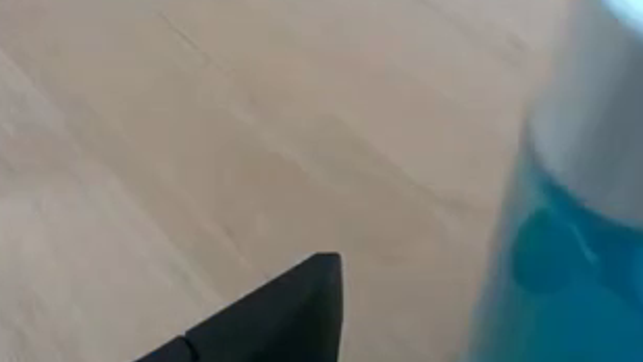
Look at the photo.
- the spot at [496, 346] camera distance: 0.088 metres
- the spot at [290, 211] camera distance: 0.149 metres
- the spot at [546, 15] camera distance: 0.188 metres
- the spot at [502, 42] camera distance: 0.182 metres
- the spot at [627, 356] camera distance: 0.072 metres
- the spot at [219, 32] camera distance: 0.188 metres
